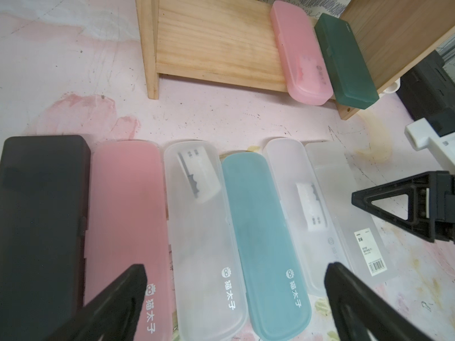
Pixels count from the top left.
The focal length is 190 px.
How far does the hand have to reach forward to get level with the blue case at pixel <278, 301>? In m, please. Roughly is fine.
~0.07 m.

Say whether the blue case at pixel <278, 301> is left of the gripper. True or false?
False.

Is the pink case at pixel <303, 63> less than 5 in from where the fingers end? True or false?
False.

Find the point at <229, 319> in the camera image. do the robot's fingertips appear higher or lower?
Higher.

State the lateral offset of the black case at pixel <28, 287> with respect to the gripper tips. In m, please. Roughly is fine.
Left 0.18 m.

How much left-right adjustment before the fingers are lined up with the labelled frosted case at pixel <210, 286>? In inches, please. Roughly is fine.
Left 1 in.

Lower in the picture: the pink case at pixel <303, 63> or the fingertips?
The fingertips.

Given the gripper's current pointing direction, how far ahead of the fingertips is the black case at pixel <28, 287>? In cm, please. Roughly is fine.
~4 cm.

